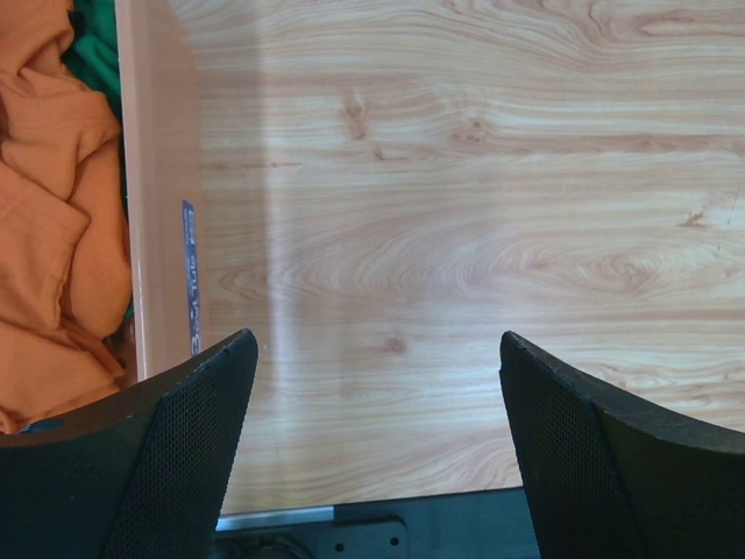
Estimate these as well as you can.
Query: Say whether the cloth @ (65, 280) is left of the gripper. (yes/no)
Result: Yes.
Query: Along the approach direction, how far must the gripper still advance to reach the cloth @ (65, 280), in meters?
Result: Approximately 0.083 m.
